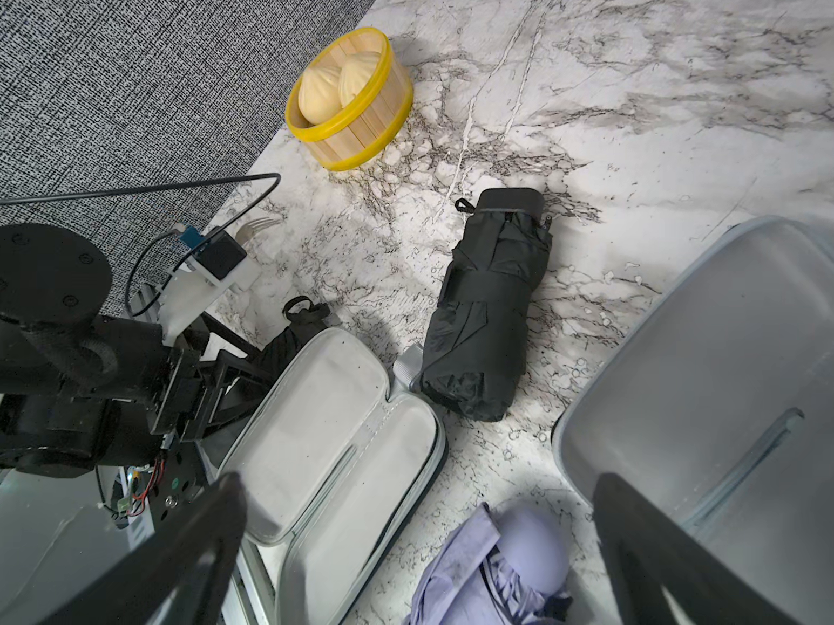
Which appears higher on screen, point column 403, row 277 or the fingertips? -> point column 403, row 277
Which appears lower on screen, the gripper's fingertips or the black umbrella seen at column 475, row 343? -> the gripper's fingertips
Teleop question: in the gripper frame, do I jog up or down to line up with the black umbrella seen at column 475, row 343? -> down
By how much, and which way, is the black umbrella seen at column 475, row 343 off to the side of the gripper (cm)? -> 3.6 cm right
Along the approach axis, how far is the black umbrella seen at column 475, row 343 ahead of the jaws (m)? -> 0.144 m
